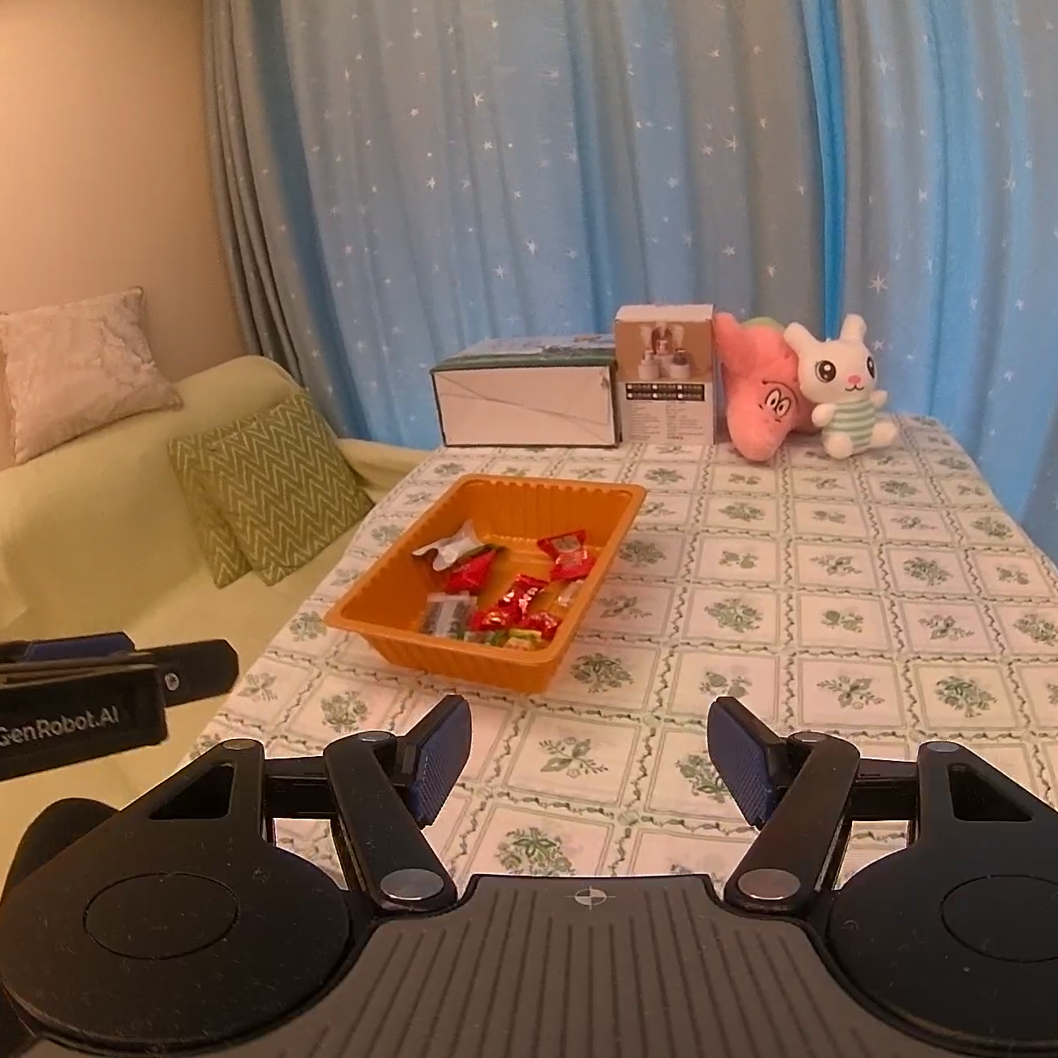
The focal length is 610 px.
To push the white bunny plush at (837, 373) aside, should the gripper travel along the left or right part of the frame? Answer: right
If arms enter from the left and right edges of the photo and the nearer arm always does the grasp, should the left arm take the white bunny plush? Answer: no
